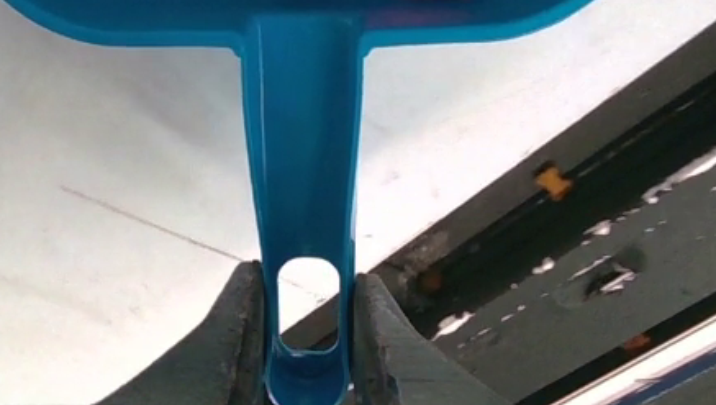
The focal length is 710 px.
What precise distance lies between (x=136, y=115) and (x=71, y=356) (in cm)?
8.6

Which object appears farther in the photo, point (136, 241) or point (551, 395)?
point (551, 395)

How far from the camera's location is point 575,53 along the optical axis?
161mm

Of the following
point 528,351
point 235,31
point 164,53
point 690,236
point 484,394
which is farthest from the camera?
point 528,351

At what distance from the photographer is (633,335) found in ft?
0.67

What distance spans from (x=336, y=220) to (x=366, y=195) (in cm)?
5.3

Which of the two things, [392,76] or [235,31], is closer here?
[235,31]

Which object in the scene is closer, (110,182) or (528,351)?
(110,182)

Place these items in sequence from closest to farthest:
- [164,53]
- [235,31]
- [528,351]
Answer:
[235,31]
[164,53]
[528,351]

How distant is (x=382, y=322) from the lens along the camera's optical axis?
4.24 inches

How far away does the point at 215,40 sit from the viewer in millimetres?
115

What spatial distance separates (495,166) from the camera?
17.6cm

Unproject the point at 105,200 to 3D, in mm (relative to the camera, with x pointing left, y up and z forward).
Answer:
(66, 0, 180)

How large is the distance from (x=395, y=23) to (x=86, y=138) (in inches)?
3.60

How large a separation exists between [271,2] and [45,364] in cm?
14.5

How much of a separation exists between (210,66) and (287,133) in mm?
49

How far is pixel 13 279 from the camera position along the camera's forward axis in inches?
7.60

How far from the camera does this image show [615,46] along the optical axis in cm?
16.0

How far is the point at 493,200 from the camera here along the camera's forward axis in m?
0.19

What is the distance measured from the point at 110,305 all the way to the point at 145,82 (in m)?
0.07

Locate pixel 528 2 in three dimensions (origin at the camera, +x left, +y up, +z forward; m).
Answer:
(-0.028, 0.033, 0.119)

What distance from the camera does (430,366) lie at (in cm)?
9.1

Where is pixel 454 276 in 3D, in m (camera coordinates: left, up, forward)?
(-0.027, -0.021, 0.200)
